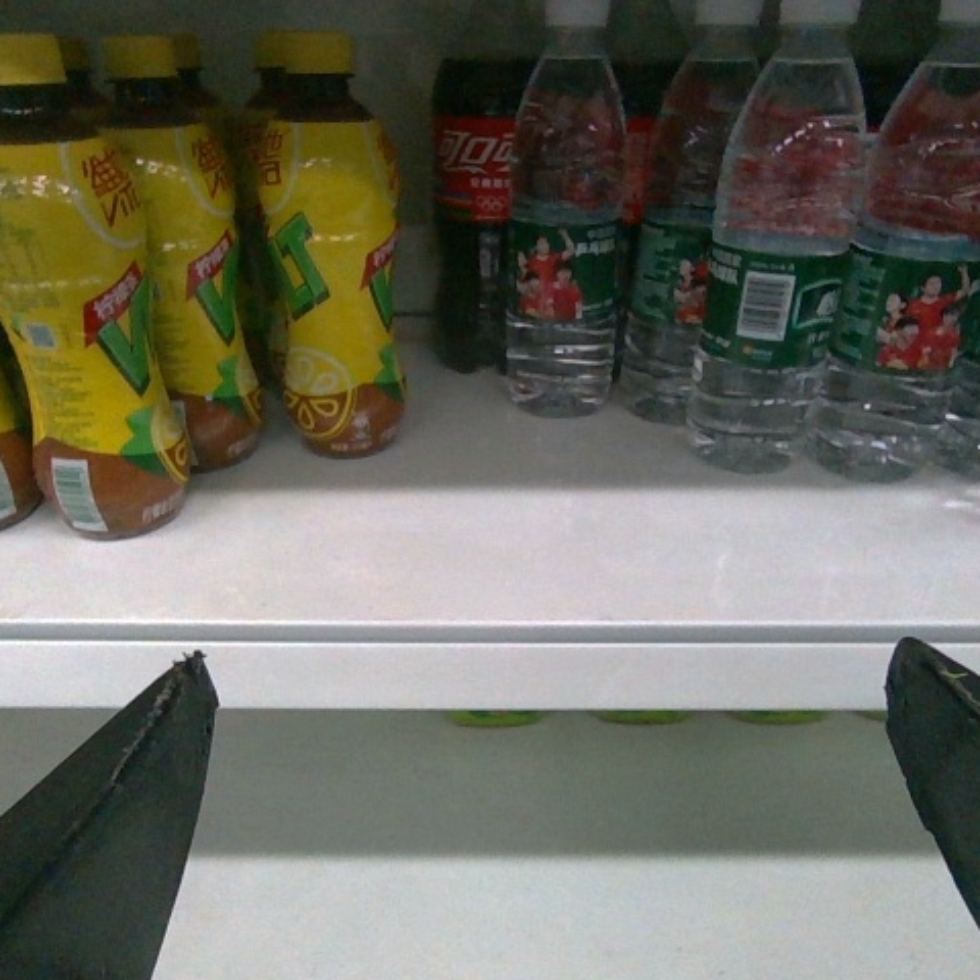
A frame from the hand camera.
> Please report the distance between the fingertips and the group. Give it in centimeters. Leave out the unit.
34
